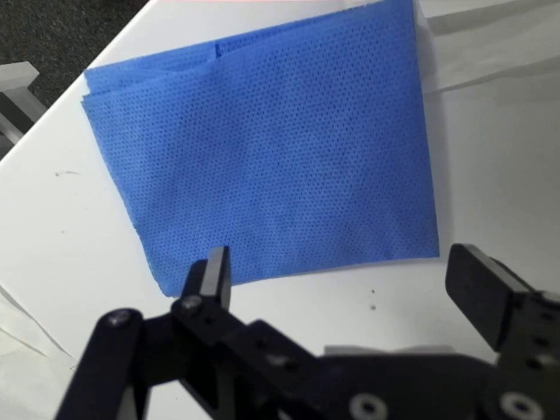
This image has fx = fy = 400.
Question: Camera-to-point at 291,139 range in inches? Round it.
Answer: 12

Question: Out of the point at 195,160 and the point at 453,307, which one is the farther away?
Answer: point at 453,307

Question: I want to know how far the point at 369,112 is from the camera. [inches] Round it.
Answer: 11

